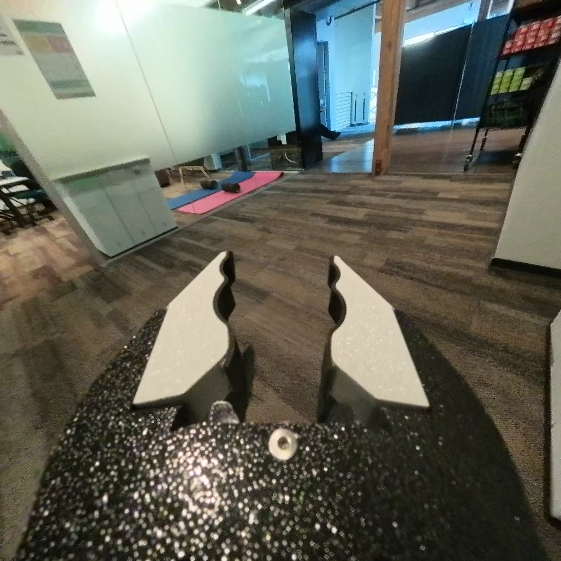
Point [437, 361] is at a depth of 0.07 m.
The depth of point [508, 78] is 2.39 m.
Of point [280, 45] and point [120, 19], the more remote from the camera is point [280, 45].
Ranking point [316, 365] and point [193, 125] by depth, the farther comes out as point [193, 125].
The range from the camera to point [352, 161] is 4.25 m.
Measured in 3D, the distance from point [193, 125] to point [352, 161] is 2.81 m.
